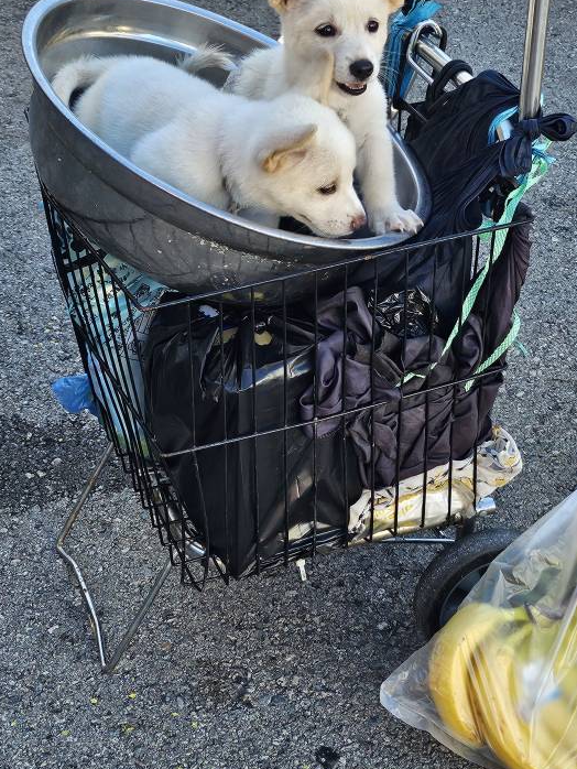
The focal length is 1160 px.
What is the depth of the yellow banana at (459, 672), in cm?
222.1
